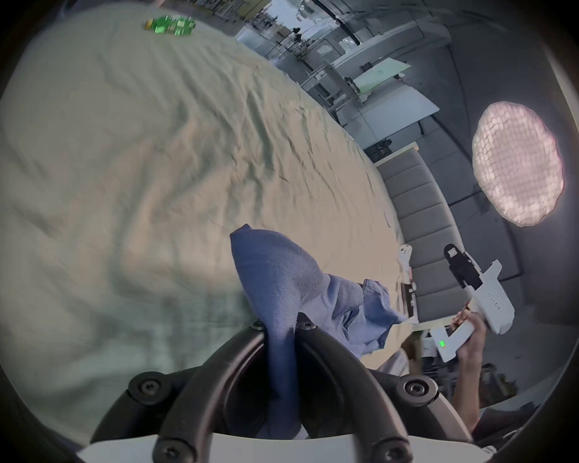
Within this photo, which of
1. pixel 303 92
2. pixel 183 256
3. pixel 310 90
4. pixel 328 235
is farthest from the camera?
pixel 310 90

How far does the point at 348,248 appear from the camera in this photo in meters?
0.359

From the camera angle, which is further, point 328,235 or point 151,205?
point 328,235

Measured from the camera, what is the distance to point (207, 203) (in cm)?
16.5

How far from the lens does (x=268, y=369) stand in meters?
0.073

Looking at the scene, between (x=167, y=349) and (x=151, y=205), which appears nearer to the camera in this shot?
(x=167, y=349)

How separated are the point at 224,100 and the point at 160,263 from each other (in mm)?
267

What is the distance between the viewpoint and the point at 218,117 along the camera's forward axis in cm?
21.2

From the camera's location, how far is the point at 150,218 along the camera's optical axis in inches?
4.72

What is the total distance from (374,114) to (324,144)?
3234mm

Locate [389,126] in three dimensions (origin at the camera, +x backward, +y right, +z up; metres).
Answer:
(-2.342, 1.616, 1.695)

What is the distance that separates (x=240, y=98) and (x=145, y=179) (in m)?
0.250

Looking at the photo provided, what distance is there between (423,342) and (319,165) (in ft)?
7.450

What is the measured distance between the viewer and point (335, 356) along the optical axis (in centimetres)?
6.1

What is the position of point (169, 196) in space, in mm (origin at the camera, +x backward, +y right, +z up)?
(-137, -106, 32)

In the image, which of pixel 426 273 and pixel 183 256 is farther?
pixel 426 273

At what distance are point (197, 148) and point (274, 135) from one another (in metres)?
0.169

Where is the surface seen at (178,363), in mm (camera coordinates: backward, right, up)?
(-98, -86, -103)

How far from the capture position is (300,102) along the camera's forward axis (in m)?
0.525

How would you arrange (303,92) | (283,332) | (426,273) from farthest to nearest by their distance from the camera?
(426,273)
(303,92)
(283,332)

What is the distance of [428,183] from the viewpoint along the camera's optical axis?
913 mm

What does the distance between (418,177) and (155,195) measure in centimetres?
132.1

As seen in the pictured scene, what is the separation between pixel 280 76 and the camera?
20.95 inches
